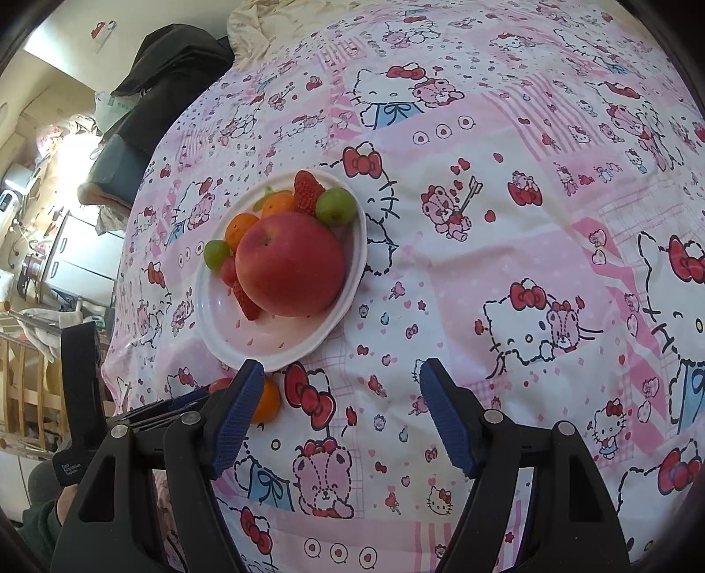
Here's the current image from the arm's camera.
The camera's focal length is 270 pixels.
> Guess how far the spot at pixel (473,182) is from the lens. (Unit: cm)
17.4 cm
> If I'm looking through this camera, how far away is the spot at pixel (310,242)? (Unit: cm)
18.3 cm
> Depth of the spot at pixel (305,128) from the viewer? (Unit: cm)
29.1 cm
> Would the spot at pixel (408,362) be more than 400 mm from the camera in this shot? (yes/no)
no
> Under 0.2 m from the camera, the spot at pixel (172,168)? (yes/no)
no
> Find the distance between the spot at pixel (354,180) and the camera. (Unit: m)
0.231 m
